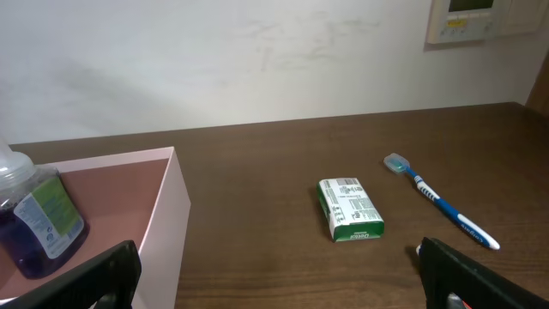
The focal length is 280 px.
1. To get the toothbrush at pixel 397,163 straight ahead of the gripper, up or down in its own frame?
Down.
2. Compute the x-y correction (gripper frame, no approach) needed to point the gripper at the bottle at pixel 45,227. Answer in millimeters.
240 mm left, then 120 mm down.
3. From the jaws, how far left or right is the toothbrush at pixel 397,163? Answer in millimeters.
188 mm right.
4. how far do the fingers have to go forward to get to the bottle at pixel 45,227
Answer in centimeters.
15.7 cm.
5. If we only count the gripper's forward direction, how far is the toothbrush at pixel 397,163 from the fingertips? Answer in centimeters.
30.6 cm.
